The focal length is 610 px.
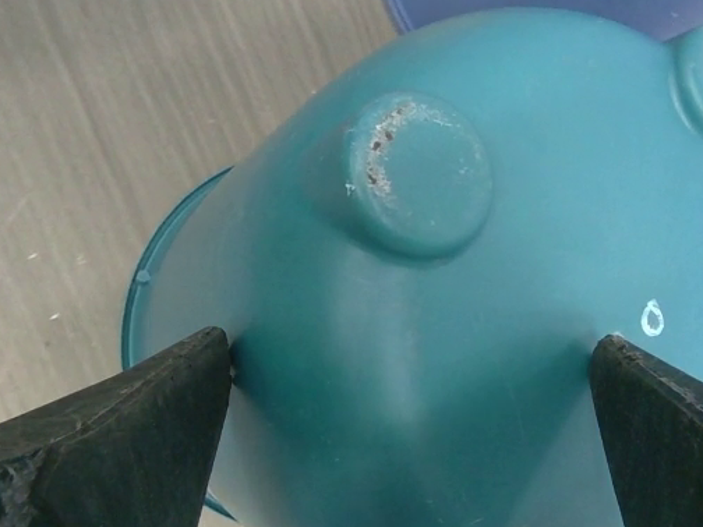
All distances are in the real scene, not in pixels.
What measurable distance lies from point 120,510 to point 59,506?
1.7 cm

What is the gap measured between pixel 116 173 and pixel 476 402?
0.299 m

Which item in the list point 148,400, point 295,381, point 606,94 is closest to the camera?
point 148,400

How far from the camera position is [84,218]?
1.171 ft

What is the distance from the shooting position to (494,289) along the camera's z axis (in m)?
0.130

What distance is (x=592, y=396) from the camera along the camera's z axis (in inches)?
5.59

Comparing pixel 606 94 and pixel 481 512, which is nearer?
pixel 481 512

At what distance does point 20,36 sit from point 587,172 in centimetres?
33.7

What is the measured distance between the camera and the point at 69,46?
365mm

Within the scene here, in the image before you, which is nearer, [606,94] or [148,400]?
[148,400]

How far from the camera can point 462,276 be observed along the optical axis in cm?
12.8

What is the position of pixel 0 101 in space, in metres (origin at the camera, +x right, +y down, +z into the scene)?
(-0.188, -0.088, 0.349)

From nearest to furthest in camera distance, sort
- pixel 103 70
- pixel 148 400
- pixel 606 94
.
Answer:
pixel 148 400, pixel 606 94, pixel 103 70

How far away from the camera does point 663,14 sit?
33.8 centimetres

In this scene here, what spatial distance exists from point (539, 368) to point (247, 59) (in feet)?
1.082

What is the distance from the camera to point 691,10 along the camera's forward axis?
33.4cm

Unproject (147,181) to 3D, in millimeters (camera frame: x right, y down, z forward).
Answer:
(-118, -48, 371)

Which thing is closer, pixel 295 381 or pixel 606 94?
pixel 295 381

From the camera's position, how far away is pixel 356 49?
0.432 meters

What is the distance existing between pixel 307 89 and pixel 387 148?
12.31 inches

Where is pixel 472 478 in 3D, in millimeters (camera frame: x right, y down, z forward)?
(26, 46, 127)

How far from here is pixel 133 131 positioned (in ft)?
1.219

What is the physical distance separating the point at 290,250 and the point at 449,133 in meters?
0.041
